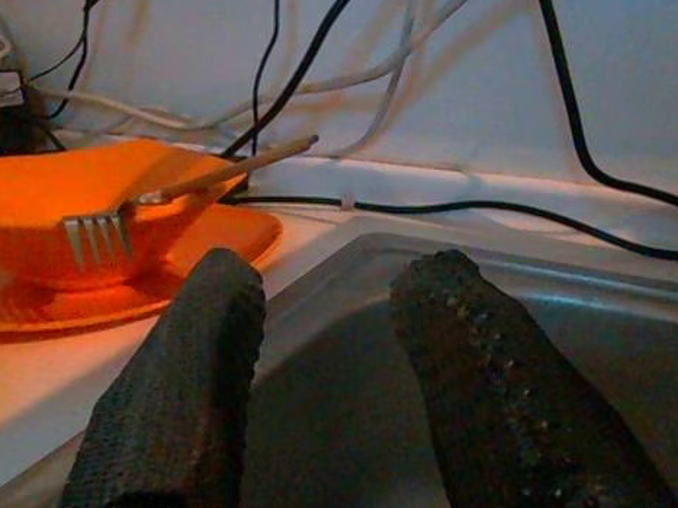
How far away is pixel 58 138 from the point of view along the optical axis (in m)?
0.595

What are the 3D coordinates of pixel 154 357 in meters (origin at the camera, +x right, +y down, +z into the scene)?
(-0.023, 0.013, 0.071)

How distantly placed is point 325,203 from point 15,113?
354 mm

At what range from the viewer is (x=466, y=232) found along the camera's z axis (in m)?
0.418

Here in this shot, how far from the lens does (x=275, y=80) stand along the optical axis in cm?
46.3

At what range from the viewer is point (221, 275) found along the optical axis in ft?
0.313

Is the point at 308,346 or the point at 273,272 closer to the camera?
the point at 308,346

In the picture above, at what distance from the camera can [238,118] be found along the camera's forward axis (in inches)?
19.42

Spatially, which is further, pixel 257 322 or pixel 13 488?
pixel 13 488

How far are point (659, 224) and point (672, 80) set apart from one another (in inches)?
3.42

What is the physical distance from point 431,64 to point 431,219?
11.2 centimetres

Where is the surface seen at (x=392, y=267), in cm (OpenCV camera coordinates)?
(3.2, 0.8, 36.8)

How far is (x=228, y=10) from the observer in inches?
18.30

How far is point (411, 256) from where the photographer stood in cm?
38.1

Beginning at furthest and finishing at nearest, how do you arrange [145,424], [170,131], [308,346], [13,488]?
1. [170,131]
2. [308,346]
3. [13,488]
4. [145,424]

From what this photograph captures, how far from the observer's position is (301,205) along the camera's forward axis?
47.6cm

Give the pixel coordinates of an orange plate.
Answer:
(215,238)

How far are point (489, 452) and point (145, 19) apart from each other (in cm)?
53.8
